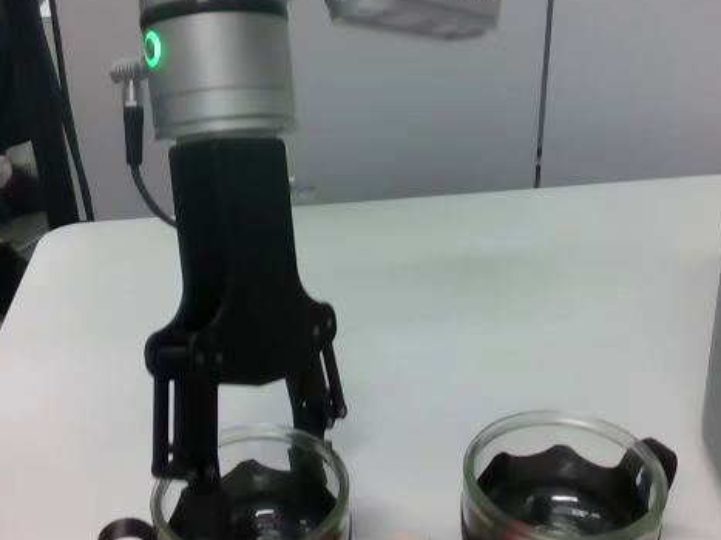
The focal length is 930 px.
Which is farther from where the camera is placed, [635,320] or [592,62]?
[592,62]

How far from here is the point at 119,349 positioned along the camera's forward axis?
1.753 feet

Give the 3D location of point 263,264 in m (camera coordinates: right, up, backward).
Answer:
(-0.036, 0.002, -0.343)

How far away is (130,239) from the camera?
2.146 feet

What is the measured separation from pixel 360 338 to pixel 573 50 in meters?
0.364

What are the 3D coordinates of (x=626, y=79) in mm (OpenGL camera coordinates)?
(218, 157, -776)

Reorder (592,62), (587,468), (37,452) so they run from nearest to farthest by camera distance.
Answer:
(587,468), (37,452), (592,62)

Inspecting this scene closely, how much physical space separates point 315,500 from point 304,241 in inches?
11.08

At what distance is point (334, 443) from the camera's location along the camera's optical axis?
0.455m

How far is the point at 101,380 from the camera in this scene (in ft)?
1.665

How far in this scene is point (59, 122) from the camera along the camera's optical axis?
1.016 metres

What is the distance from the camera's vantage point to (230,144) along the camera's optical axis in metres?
0.331

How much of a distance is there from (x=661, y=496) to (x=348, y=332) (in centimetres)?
23.0

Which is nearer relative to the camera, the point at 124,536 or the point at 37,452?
the point at 124,536

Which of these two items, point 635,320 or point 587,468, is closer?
point 587,468

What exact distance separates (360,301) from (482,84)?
29.6 centimetres

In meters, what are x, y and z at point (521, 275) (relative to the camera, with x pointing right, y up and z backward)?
(0.101, -0.003, -0.590)

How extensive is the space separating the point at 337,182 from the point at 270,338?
0.501 m

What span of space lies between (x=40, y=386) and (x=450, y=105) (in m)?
0.432

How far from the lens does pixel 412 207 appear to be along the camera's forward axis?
0.681 meters

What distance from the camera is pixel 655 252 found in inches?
24.00

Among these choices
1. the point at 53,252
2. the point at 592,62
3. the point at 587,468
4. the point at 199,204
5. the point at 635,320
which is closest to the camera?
the point at 199,204

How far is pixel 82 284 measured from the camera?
1.974ft
